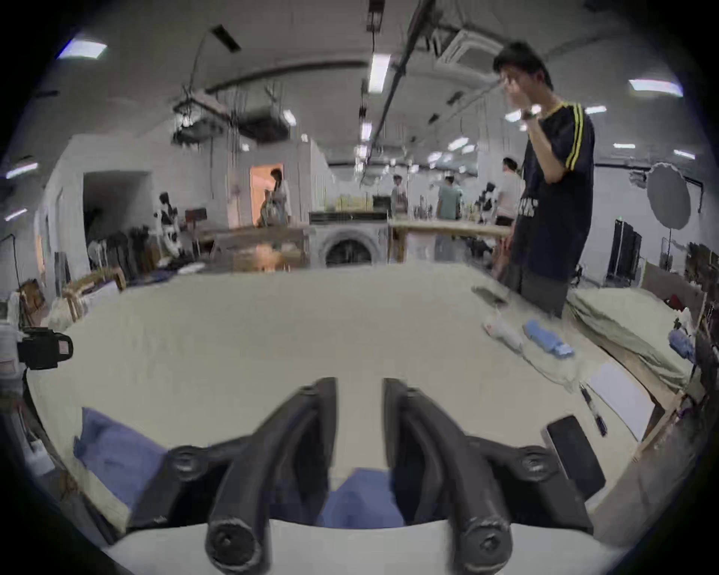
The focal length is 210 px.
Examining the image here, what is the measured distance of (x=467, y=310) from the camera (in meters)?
0.597

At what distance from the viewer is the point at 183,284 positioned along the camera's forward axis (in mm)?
855

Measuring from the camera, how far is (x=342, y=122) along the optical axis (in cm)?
632.9

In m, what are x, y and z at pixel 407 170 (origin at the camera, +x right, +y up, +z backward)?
(1.872, 4.496, -7.282)

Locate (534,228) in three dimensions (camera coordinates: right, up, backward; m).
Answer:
(0.580, 0.196, -0.531)

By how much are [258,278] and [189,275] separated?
53.6 centimetres

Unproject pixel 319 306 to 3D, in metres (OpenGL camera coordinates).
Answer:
(-0.124, -0.059, -0.656)

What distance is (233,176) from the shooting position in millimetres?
4988

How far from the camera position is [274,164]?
5338 millimetres

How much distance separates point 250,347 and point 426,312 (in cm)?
48.5

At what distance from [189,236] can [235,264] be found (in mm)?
4163

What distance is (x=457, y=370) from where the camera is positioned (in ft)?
1.221

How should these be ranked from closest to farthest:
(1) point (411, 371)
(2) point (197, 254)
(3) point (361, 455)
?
(3) point (361, 455) < (1) point (411, 371) < (2) point (197, 254)

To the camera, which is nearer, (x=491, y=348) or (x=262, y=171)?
(x=491, y=348)

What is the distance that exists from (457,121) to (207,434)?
8.645 metres

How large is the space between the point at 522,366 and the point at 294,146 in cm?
688.5

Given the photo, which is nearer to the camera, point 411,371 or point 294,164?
point 411,371

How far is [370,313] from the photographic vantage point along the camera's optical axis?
0.610 meters

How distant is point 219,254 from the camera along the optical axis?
4170mm

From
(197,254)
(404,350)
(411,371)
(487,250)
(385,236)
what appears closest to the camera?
(411,371)

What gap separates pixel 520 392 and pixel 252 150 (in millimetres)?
7379

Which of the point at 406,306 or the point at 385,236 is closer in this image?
the point at 406,306

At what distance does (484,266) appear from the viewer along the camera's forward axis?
3376mm
